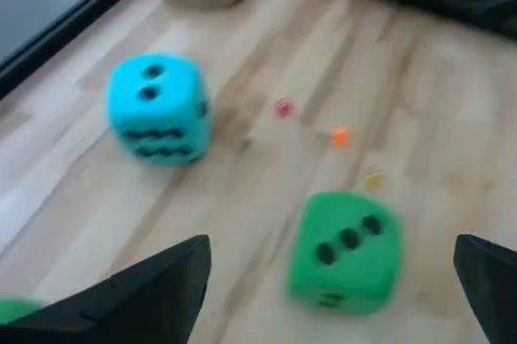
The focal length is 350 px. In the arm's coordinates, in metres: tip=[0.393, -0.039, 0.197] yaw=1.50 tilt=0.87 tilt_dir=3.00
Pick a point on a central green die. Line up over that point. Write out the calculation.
Central green die: at (345, 251)
Spot straight below the gripper: (297, 332)
Gap right in the picture: about 0.030 m
Gap up in the picture: about 0.045 m
Picture right, in the arm's axes = (cos(yaw), sin(yaw)) = (cos(1.50), sin(1.50)) = (0.071, 0.997)
Picture up, in the arm's axes = (-sin(yaw), cos(yaw)) = (-0.997, 0.071)
Move = gap right * picture right + gap up * picture up = 0.030 * (0.071, 0.997) + 0.045 * (-0.997, 0.071) = (-0.043, 0.033) m
Target = tip + move = (0.393, -0.039) + (-0.043, 0.033) = (0.350, -0.006) m
Distance to move = sqrt((-0.043)^2 + 0.033^2) = 0.054 m
Already lined up (within 0.02 m)? 0.054 >= 0.02, so no
